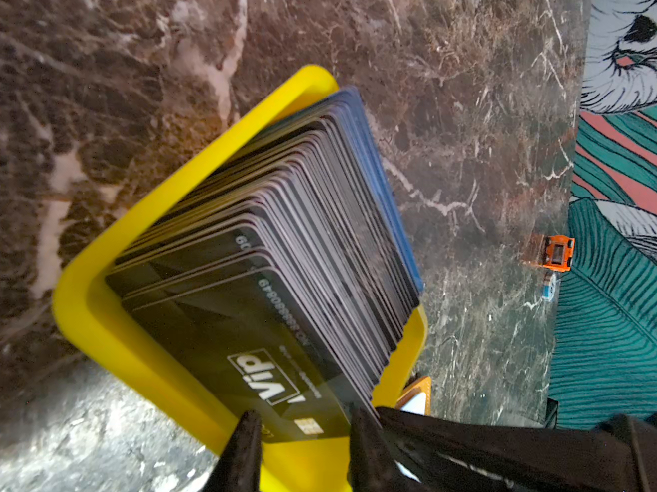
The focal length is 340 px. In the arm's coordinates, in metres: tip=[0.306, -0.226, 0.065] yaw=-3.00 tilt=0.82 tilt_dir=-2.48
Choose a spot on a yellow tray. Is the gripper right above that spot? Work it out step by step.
Yellow tray: pixel (303, 481)
Going straight down, the gripper lands at: (236, 384)
Gap right in the image ≈ 0.023 m
Gap up in the image ≈ -0.042 m
Image right, in the arm's axes = (cos(yaw), sin(yaw)) = (cos(-3.00), sin(-3.00)) = (-0.990, -0.141)
Image up, in the arm's axes = (-sin(yaw), cos(yaw)) = (0.141, -0.990)
Move = gap right × image right + gap up × image up = 0.023 × (-0.990, -0.141) + (-0.042) × (0.141, -0.990) = (-0.029, 0.038) m
Target = tip + move = (0.306, -0.226) + (-0.029, 0.038) = (0.277, -0.188) m
Length of the move = √((-0.029)² + 0.038²) = 0.048 m
Lined up (within 0.02 m)? 0.048 ≥ 0.02, so no
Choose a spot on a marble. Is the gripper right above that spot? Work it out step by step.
Marble: pixel (38, 77)
Going straight down, the gripper lands at: (236, 384)
Gap right in the image ≈ -0.049 m
Gap up in the image ≈ 0.091 m
Image right, in the arm's axes = (cos(yaw), sin(yaw)) = (cos(-3.00), sin(-3.00)) = (-0.990, -0.141)
Image up, in the arm's axes = (-sin(yaw), cos(yaw)) = (0.141, -0.990)
Move = gap right × image right + gap up × image up = -0.049 × (-0.990, -0.141) + 0.091 × (0.141, -0.990) = (0.061, -0.083) m
Target = tip + move = (0.306, -0.226) + (0.061, -0.083) = (0.367, -0.309) m
Length of the move = √(0.061² + (-0.083)²) = 0.103 m
Lined up (within 0.02 m)? 0.103 ≥ 0.02, so no
